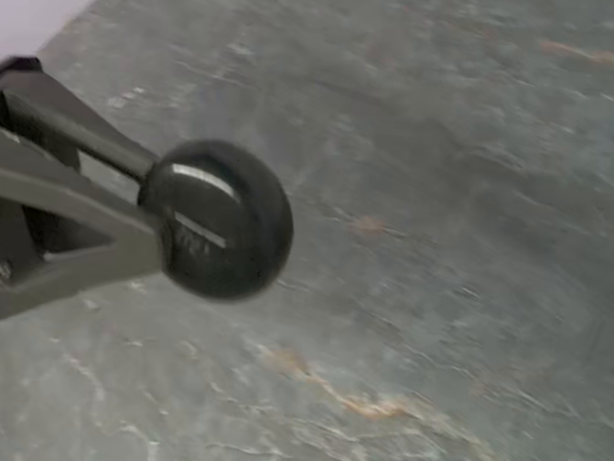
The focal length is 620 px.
The picture puts point <493, 20> at a depth of 0.487 m.
Point <403, 126> has a depth from the camera of 0.462 m.
Ranking point <354, 3> and point <5, 436> by depth, the farther comes out as point <354, 3>.
Point <592, 53> sits 0.454 m from the camera.
Point <578, 131> lies at roughly 0.430 m from the camera.
By my estimate, point <35, 440> is 0.407 m from the camera.
